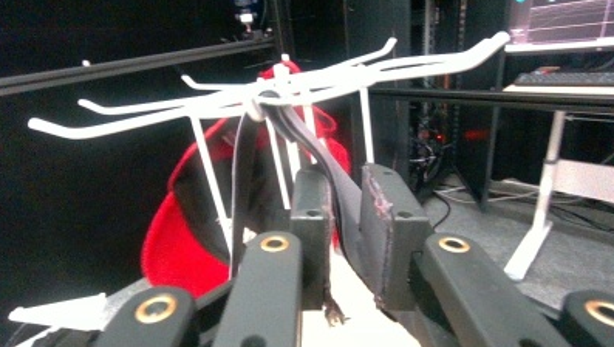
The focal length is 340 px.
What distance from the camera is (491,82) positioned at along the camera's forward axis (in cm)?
143.8

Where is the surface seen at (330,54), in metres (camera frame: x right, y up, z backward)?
(0.105, 0.535, -1.523)

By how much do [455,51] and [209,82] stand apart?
1340 mm

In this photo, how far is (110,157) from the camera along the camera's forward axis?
112.9cm

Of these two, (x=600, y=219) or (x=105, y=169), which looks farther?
(x=600, y=219)

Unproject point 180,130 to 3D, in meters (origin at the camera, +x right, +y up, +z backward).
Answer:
(-0.486, 0.163, -1.291)

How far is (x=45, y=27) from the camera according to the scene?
0.944 metres

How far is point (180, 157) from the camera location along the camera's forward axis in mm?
1317

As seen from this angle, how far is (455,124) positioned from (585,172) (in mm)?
733

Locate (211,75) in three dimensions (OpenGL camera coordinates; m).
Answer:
(-0.378, 0.388, -1.331)

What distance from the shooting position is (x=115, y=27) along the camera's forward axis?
106.7 centimetres

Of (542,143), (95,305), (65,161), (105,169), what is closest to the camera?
(95,305)

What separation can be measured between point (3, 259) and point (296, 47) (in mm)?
1356

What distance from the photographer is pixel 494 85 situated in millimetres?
1404

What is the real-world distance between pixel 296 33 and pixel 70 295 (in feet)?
4.565

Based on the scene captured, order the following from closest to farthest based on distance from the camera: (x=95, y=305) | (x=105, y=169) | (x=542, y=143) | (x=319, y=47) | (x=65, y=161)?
(x=95, y=305) < (x=65, y=161) < (x=105, y=169) < (x=319, y=47) < (x=542, y=143)

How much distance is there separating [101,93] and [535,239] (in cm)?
180.2

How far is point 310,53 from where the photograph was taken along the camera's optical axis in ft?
5.209

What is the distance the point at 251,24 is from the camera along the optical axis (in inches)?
54.90

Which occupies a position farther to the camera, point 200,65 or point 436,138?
point 436,138

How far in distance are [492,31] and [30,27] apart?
1616 mm

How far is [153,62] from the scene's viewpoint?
1110 millimetres
